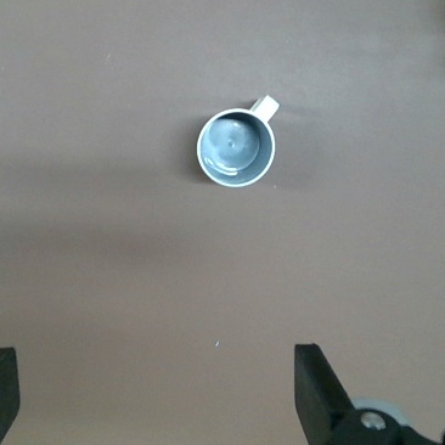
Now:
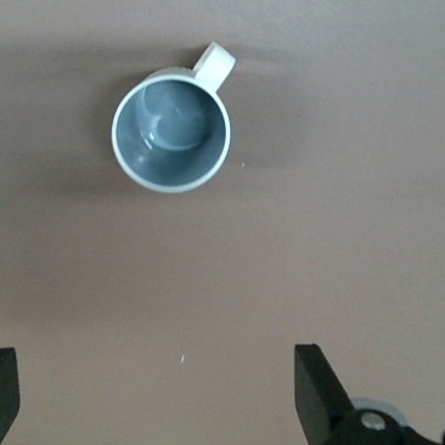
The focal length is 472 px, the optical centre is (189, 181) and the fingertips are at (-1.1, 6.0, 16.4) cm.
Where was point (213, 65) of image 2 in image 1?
[265, 105]
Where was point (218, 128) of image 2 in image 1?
[265, 148]
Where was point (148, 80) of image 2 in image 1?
[222, 112]
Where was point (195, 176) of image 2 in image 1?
[249, 177]
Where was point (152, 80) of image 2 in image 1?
[224, 112]
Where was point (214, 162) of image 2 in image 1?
[261, 170]
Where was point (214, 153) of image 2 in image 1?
[261, 165]
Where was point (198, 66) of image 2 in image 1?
[255, 106]
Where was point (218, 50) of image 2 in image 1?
[268, 97]
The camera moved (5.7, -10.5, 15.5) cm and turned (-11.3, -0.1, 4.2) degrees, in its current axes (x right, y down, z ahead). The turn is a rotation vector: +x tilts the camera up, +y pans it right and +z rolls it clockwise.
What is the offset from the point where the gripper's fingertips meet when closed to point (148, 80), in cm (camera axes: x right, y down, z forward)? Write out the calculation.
Same point in image 1: (222, 112)
Lens distortion: small
Without the rotation = (222, 112) rotated by (11.3, 0.1, -4.2) degrees = (216, 10)
Parallax in y = 10 - 80 = -70 px
Pixels from centre = 10 - 181 = -171 px
Depth = (focal length * move down - pixels from centre * move ahead) / parallax = (472 * (-10.5) - (-171) * 15.5) / (-70) = (-4956 - (-2650.5)) / (-70) = -2305.5 / (-70) = 32.9 cm
Right of the camera = (x - centre x) * depth / focal length = (148 - 189) * 32.9 / 472 = -2.9 cm
Down from the camera = (y - centre y) * depth / focal length = (80 - 181) * 32.9 / 472 = -7.0 cm
From the fingertips = (right, down, depth) - fingertips = (-2.9, -7.0, 32.9) - (-1.1, 6.0, 16.4) = (-1.8, -13.0, 16.5) cm
Between the fingers? no
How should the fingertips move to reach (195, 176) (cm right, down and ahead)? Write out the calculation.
Same point in image 1: (249, 177)
Lens distortion: small
Without the rotation = (249, 177) rotated by (11.3, 0.1, -4.2) degrees = (247, 78)
Parallax in y = 78 - 176 = -98 px
Pixels from centre = 78 - 181 = -103 px
Depth = (focal length * move down - pixels from centre * move ahead) / parallax = (472 * (-10.5) - (-103) * 15.5) / (-98) = (-4956 - (-1596.5)) / (-98) = -3359.5 / (-98) = 34.3 cm
Right of the camera = (x - centre x) * depth / focal length = (195 - 189) * 34.3 / 472 = 0.4 cm
Down from the camera = (y - centre y) * depth / focal length = (176 - 181) * 34.3 / 472 = -0.4 cm
From the fingertips = (right, down, depth) - fingertips = (0.4, -0.4, 34.3) - (-1.1, 6.0, 16.4) = (1.5, -6.4, 17.9) cm
Between the fingers? no
